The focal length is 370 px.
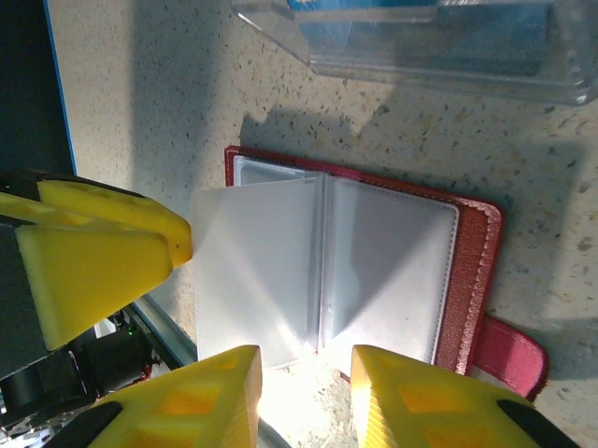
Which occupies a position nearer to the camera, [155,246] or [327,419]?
[155,246]

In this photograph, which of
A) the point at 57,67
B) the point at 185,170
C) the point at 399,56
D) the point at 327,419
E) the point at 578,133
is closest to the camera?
the point at 578,133

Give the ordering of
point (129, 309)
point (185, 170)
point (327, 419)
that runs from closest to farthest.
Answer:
point (327, 419) → point (185, 170) → point (129, 309)

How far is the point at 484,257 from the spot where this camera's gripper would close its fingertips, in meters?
0.07

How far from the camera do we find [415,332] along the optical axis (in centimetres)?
14.1

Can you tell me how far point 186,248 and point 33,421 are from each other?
33.8 cm

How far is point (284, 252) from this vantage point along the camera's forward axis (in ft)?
0.54

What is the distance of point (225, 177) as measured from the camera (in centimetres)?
22.5

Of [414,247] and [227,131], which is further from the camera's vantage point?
[227,131]

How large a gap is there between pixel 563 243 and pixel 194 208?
0.398 ft

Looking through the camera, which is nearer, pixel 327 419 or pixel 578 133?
pixel 578 133

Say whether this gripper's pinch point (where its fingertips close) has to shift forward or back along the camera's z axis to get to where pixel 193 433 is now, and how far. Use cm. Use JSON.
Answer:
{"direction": "back", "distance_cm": 3.7}

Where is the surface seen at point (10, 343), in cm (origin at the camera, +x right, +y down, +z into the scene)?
(-7.7, 3.1, 9.6)

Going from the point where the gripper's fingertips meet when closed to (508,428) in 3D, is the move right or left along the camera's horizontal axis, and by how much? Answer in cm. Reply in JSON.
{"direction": "right", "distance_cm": 3.0}

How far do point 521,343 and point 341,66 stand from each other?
0.12 m

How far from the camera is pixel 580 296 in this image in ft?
0.35

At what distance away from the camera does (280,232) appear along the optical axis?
161 millimetres

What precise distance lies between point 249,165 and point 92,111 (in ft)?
1.11

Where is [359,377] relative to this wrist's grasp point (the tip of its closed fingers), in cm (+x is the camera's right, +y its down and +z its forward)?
(1.2, -0.1, -1.1)

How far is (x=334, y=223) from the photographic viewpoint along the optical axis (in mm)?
162

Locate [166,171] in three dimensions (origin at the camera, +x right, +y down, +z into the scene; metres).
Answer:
(-0.111, -0.047, 0.304)

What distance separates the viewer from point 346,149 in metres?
0.16

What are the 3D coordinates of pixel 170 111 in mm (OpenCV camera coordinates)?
(-99, -88, 276)

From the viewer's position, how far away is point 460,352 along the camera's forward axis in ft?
0.42

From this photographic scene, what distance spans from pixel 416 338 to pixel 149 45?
28.1 cm

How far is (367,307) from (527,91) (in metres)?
0.10

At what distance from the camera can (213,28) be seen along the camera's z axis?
0.696 ft
